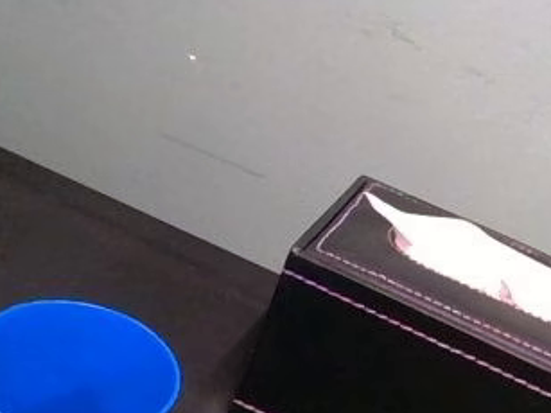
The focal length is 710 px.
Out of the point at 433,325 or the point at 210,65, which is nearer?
the point at 433,325

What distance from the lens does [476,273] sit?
0.329 metres

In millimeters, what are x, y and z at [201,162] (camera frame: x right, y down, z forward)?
(-78, -46, 757)

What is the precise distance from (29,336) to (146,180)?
22.07 inches

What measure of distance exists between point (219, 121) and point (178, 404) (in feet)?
1.463

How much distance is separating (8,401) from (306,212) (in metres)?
0.514

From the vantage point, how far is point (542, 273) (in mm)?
327

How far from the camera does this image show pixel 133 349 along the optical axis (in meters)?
0.238

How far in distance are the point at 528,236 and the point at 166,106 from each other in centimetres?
38.7

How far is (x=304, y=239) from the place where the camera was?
0.998ft

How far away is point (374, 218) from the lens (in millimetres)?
348

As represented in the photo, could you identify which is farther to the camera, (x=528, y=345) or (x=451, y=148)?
(x=451, y=148)

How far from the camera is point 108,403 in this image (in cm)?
24.7

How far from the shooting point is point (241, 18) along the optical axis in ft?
2.286

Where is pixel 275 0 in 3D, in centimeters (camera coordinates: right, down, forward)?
(0.0, -19.3, 68.1)

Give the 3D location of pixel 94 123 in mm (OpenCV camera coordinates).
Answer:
(-200, -91, 787)

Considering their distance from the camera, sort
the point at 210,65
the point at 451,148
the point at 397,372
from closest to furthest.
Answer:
the point at 397,372
the point at 451,148
the point at 210,65

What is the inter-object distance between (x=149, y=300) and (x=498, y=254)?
0.622ft

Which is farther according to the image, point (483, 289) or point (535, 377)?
point (483, 289)

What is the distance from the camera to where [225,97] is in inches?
28.59

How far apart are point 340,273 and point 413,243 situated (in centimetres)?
6.2

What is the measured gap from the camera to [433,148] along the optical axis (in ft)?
2.188

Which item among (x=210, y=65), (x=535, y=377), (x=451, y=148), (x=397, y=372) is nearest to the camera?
(x=535, y=377)
